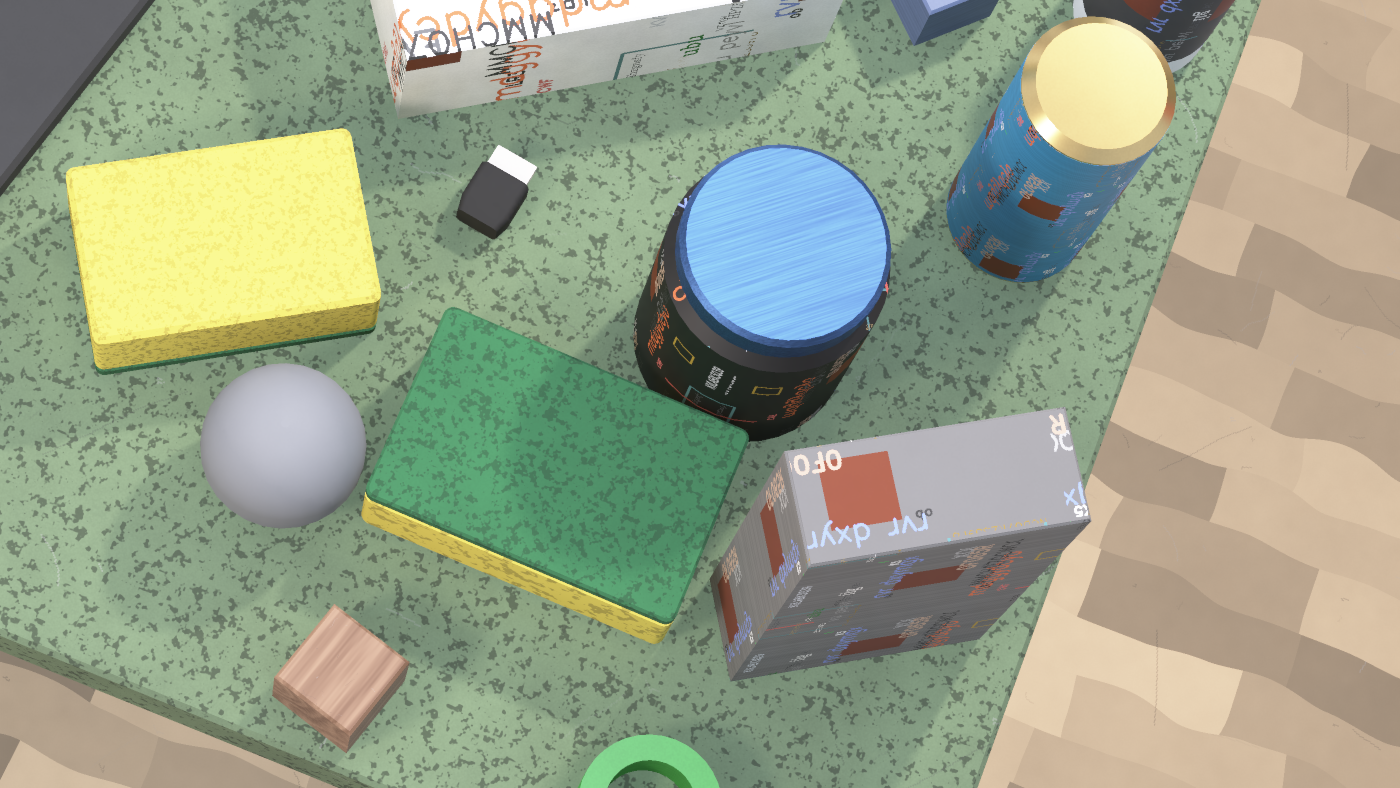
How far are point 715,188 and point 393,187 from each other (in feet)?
0.509

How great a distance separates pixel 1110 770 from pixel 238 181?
93.9cm

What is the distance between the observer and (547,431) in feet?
4.090

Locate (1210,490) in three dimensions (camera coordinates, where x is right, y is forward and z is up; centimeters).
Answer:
(29.8, 211.4, -5.6)

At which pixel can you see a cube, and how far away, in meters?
(340, 678), 1.218 meters

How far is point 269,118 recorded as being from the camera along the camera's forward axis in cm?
130.5

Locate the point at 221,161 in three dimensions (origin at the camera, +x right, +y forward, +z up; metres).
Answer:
(-0.166, 1.257, 0.081)

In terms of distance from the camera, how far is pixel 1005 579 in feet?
3.898

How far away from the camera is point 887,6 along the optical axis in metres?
1.351

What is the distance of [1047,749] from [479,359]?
87.8cm

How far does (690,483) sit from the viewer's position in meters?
1.248

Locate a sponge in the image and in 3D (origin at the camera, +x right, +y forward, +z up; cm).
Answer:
[223,251], at (-16.4, 124.7, 4.9)

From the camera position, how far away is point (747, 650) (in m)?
1.228

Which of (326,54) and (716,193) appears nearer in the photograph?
(716,193)

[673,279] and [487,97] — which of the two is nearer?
[673,279]

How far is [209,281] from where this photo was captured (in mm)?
1244

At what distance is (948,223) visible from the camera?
4.342 feet

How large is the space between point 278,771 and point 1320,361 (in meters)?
0.660
